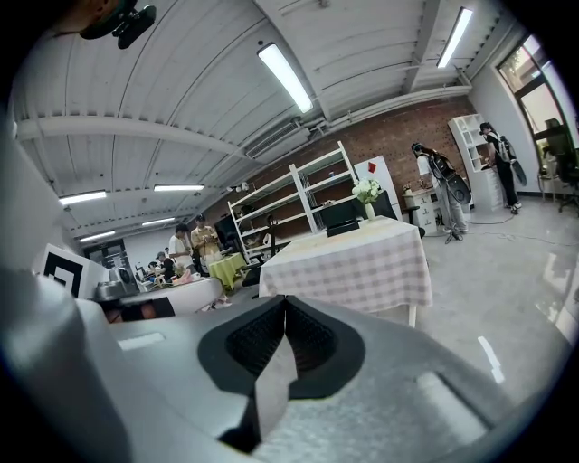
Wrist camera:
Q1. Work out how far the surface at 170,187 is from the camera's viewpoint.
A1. roughly 225 cm

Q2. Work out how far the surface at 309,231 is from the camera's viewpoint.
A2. roughly 311 cm

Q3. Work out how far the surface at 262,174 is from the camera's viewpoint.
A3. roughly 357 cm

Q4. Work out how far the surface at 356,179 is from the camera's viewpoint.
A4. roughly 215 cm

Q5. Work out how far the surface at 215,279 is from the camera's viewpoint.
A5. roughly 13 cm

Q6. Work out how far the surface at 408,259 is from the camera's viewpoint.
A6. roughly 47 cm

